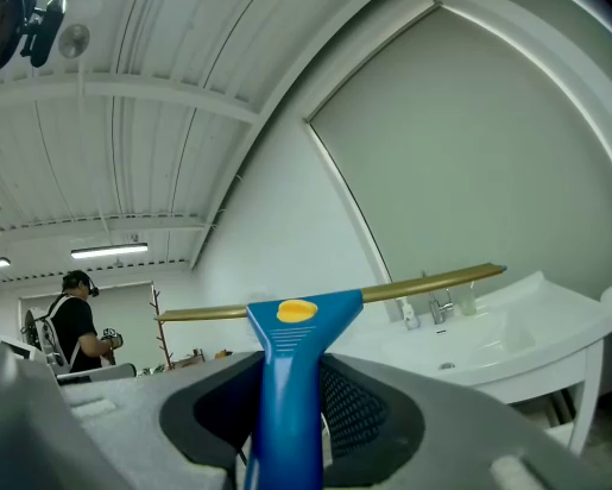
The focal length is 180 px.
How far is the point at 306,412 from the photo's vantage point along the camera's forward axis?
2.44 inches

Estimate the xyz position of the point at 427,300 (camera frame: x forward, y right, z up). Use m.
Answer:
(0.878, 0.688, -0.294)

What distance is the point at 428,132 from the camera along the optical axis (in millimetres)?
842

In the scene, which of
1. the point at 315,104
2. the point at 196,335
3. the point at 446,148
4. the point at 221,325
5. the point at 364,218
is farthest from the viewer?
the point at 196,335

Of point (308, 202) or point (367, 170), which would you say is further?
point (308, 202)

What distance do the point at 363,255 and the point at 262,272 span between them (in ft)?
3.71

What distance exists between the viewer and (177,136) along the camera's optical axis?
1.36m

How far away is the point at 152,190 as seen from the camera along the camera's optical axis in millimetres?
1756

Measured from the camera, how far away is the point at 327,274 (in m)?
1.22

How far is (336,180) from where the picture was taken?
121.4cm

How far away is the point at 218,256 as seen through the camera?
2733 mm

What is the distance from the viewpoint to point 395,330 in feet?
2.73

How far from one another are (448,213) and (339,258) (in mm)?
682

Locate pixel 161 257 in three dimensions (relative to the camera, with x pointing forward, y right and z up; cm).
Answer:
(323.7, -315.0, -19.5)

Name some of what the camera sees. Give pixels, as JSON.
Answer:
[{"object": "blue handle", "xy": [284, 429]}, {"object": "blade", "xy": [417, 284]}]

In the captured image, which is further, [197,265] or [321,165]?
[197,265]

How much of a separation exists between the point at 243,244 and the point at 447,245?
195.5cm

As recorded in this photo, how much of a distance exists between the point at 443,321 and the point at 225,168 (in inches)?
95.48
